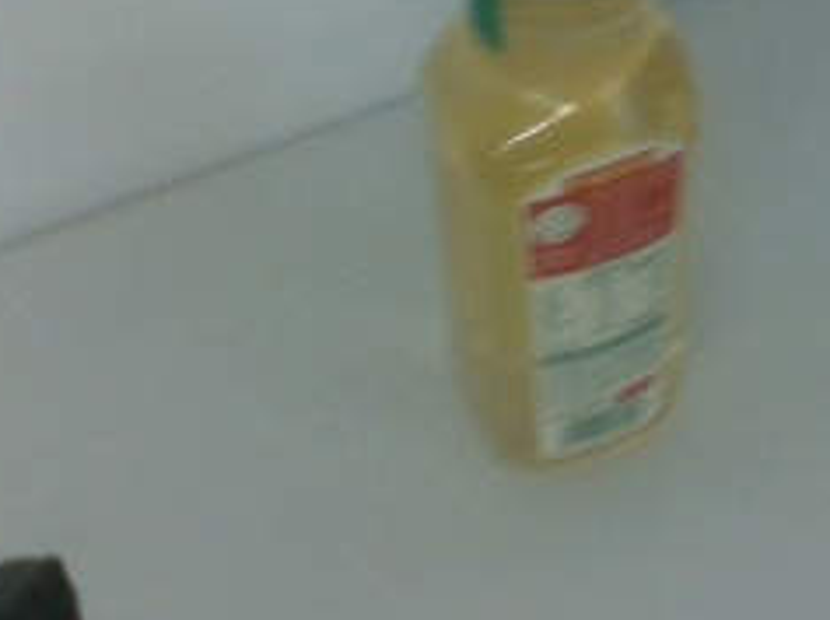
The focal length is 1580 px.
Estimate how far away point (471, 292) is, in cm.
41.2
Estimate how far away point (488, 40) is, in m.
0.358
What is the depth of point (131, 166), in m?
0.548
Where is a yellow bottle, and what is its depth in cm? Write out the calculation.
Location: (562, 162)
Edge pixels: (432, 117), (690, 89)
Size in the image = √((690 − 432)² + (117 − 89)²) = 260 px
True size ≈ 6.1 cm
Distance from the camera = focal length × true size / size in the image = 1580 × 6.1 / 260 = 37.1 cm
